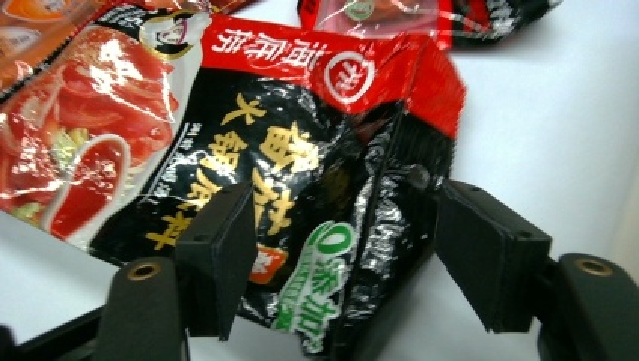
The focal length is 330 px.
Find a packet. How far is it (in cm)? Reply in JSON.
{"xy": [466, 23], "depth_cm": 19.5}
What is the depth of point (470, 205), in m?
0.079
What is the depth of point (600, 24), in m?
0.195
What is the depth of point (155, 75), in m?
0.156
